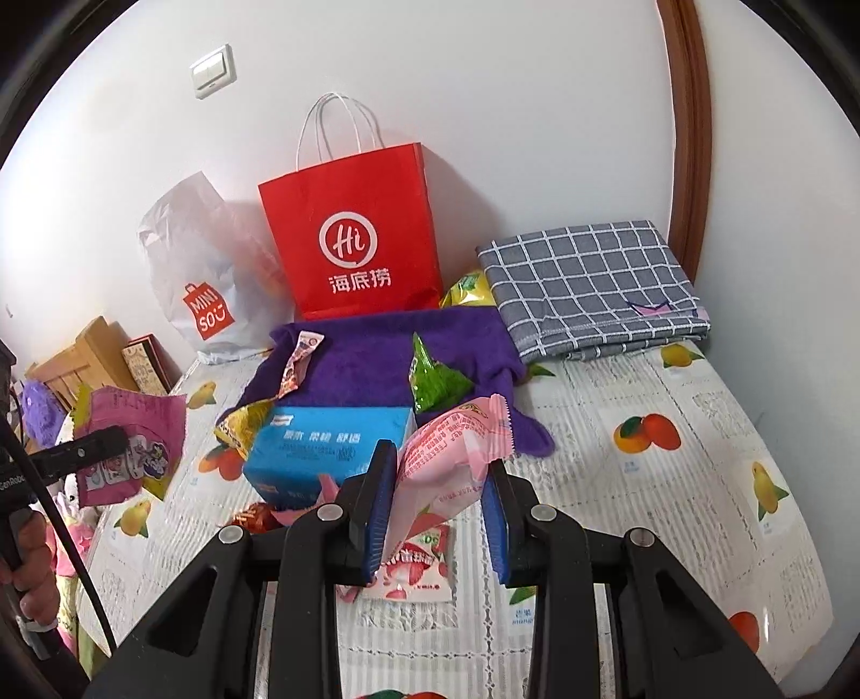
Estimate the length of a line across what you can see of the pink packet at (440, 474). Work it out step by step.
Physical span ~ 3.4 cm
Edges: (413, 434), (464, 509)
Span in the image = sqrt((464 - 413)**2 + (509 - 434)**2) = 91 px
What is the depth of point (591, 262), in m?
0.47
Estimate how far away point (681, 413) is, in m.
0.30
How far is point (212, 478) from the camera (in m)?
0.32
